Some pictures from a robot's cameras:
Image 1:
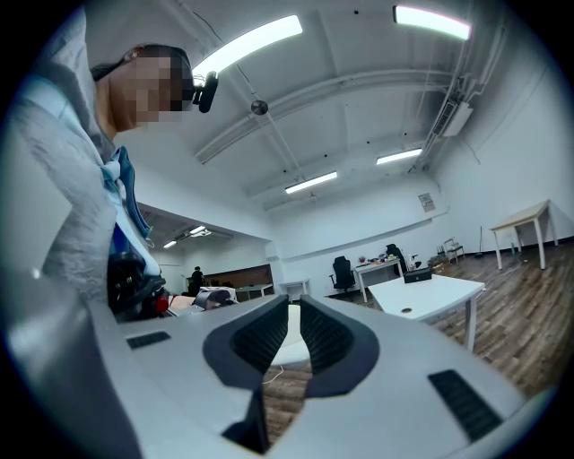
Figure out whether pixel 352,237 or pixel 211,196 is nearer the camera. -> Pixel 211,196.
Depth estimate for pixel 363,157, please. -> ~2.70 m.
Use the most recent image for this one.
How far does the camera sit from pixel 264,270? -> ~4.23 m.
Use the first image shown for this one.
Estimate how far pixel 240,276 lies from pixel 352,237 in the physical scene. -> ~3.88 m.
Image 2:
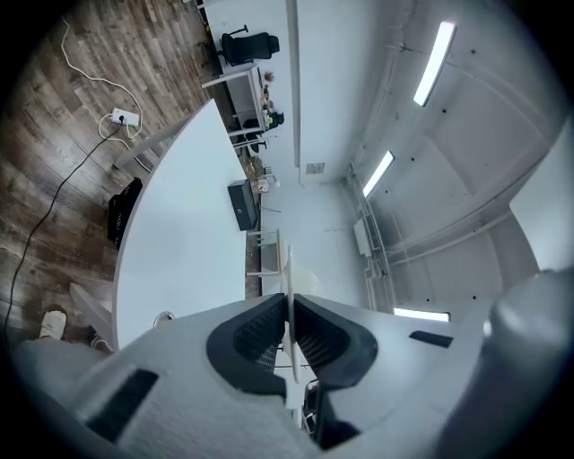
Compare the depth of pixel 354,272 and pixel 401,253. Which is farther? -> Pixel 354,272.
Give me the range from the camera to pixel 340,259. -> ~3.33 m.
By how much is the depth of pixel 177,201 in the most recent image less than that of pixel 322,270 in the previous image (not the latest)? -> 3.40 m.
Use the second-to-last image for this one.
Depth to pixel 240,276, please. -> ~4.47 m.
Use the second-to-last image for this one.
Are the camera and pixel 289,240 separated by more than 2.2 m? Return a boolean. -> True
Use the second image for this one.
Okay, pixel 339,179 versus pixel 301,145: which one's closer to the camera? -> Pixel 301,145.
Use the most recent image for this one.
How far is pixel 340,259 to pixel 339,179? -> ~2.60 m.
